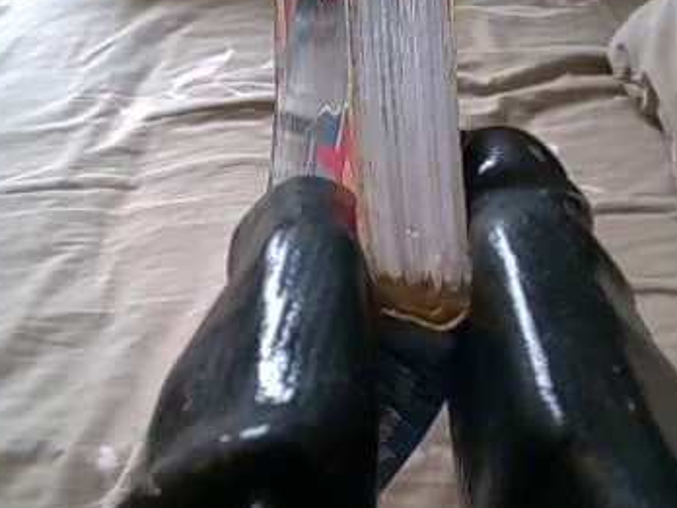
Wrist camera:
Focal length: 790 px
Prompt: Which of the point at (115, 4) or the point at (0, 108) is the shorter distance from the camera?
Response: Pretty sure it's the point at (0, 108).

Prompt: quick q: the point at (565, 180) farther from cam than the point at (586, 145)?
Response: no

Prompt: If I drew a straight line from the point at (565, 180) to the point at (592, 90), how long would it be (cm)? Round it.
Response: roughly 58 cm

Prompt: Let me know whether the point at (131, 117) is farther from the camera than 100 cm.
Response: no

Prompt: the depth at the point at (592, 90) (cm)? Round it.
Response: 62 cm.

Prompt: Please report the distance between the lens and the point at (401, 265). [cm] Round it.
Response: It's about 7 cm away.

